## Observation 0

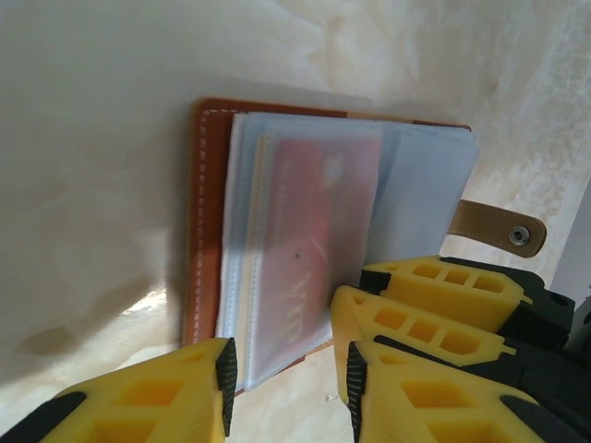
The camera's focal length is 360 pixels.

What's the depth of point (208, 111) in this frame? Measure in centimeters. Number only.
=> 9.2
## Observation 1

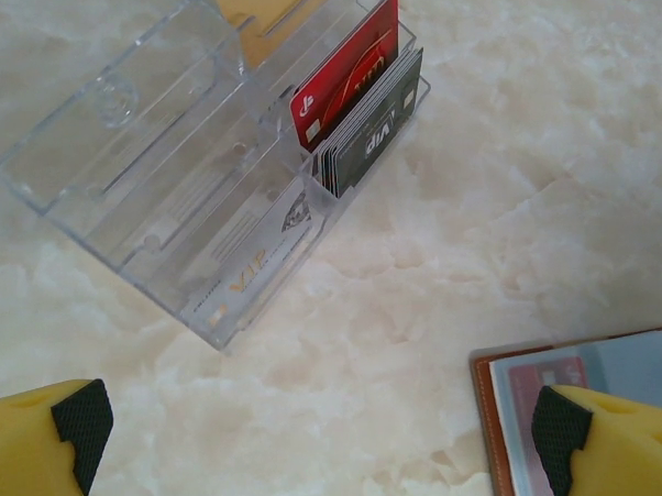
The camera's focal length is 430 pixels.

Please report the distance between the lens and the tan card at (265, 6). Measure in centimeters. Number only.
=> 18.8
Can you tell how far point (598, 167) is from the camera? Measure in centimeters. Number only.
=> 32.3
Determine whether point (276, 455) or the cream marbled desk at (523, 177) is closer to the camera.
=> point (276, 455)
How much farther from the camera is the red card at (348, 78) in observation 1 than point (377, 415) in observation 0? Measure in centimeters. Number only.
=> 15.5
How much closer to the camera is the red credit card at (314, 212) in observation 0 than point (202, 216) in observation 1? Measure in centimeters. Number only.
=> 12.3
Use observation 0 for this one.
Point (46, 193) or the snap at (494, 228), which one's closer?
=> point (46, 193)
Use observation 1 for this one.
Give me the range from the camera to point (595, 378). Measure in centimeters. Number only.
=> 27.2
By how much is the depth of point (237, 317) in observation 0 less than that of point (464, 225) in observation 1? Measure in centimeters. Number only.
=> 17.1
